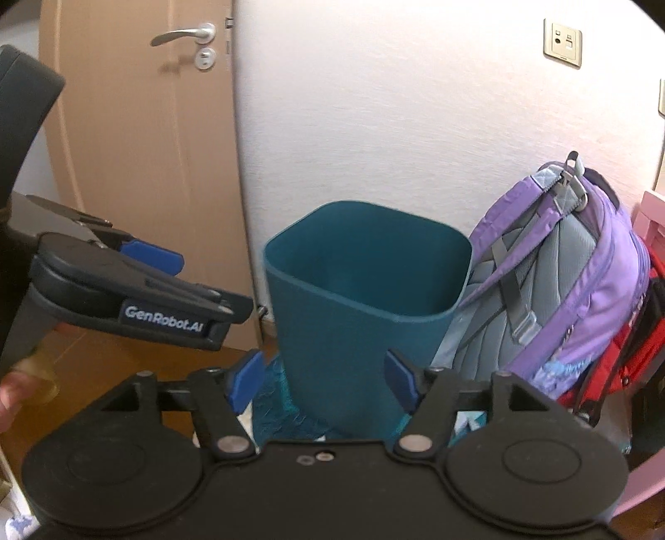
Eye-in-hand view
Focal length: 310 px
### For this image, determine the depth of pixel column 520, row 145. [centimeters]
Pixel column 520, row 145 sits 48.5 cm from the camera.

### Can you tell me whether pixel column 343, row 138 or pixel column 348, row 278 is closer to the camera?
Between pixel column 343, row 138 and pixel column 348, row 278, the lens is nearest to pixel column 348, row 278.

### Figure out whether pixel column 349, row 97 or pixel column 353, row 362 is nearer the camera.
Comparing pixel column 353, row 362 with pixel column 349, row 97, the nearer to the camera is pixel column 353, row 362.

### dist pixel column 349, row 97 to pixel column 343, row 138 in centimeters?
From pixel column 349, row 97 to pixel column 343, row 138 it is 9.4 cm.

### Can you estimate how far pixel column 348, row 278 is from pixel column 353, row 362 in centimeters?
From pixel column 353, row 362 to pixel column 348, row 278 it is 22.2 cm.

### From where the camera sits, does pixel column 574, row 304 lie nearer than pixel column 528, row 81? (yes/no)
Yes

